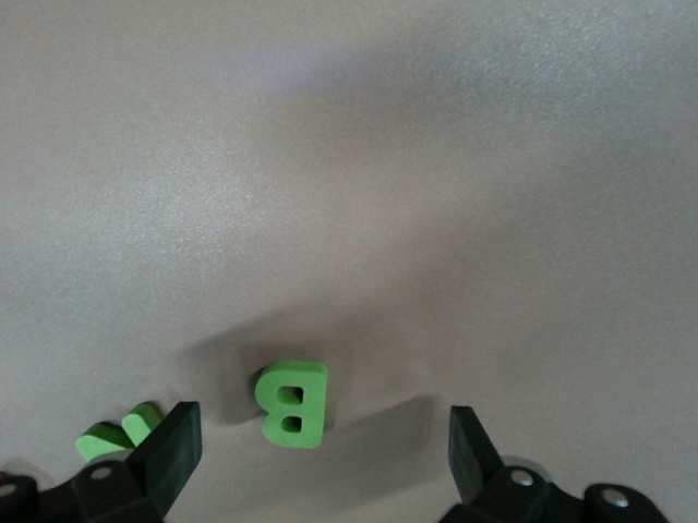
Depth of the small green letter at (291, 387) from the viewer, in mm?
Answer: 158 mm
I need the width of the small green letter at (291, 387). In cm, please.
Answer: 2.4 cm
